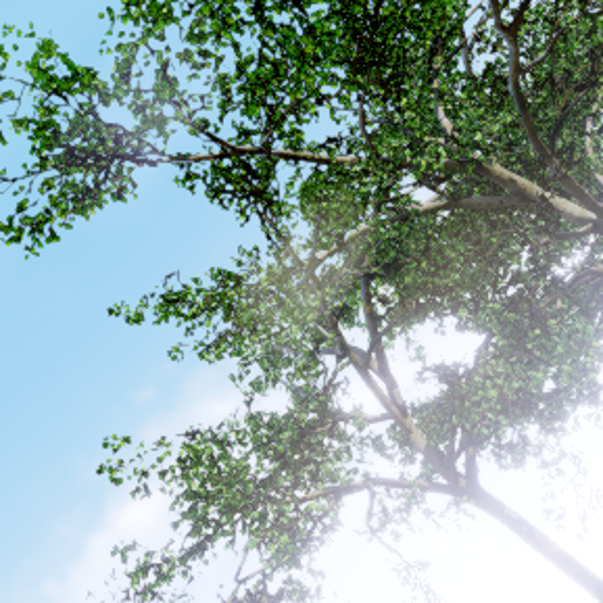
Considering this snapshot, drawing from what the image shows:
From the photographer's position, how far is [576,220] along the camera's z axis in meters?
18.0

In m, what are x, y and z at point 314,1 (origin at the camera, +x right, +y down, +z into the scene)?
(0.19, -4.83, 10.09)

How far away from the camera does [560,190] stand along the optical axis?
21.8m

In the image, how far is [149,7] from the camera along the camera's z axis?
9.70 m

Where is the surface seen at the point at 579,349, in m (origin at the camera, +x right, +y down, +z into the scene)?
(5.36, 0.76, 14.05)

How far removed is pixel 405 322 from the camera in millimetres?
22844

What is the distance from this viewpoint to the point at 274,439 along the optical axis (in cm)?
2095

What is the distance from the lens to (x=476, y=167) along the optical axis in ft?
60.8

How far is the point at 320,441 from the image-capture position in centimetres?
2336

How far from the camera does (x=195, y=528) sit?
54.2 feet

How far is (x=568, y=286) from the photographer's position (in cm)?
1751
